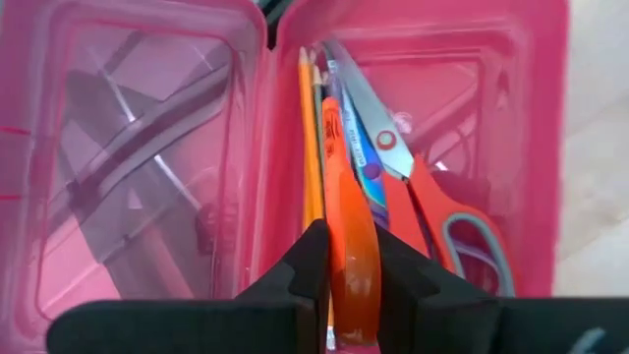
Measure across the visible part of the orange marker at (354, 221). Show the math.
Real span ≈ 1.3 cm
Edge pixels: (327, 223), (372, 220)
Span in the image = sqrt((372 - 327)^2 + (223 - 220)^2) = 45 px
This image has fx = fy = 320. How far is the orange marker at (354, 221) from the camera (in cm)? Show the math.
Distance = focal length * real span / span in the image = 320 * 1.3 / 45 = 9.2 cm
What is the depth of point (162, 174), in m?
0.204
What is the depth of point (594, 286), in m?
0.157
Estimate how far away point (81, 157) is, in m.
0.193
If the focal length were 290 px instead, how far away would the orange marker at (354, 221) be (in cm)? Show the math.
Distance = focal length * real span / span in the image = 290 * 1.3 / 45 = 8.4 cm
